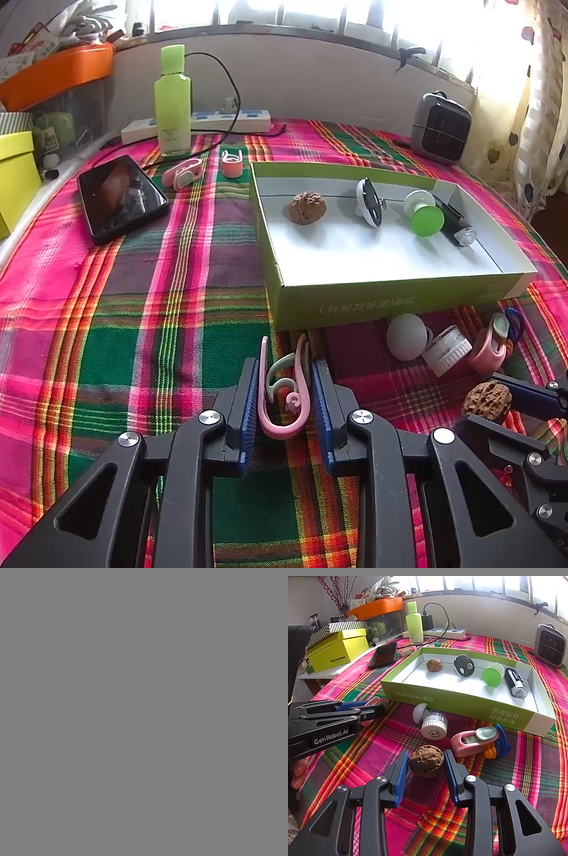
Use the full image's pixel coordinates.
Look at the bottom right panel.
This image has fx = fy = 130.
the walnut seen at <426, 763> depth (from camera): 4.0 inches
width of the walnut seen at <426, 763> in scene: 1.1 inches
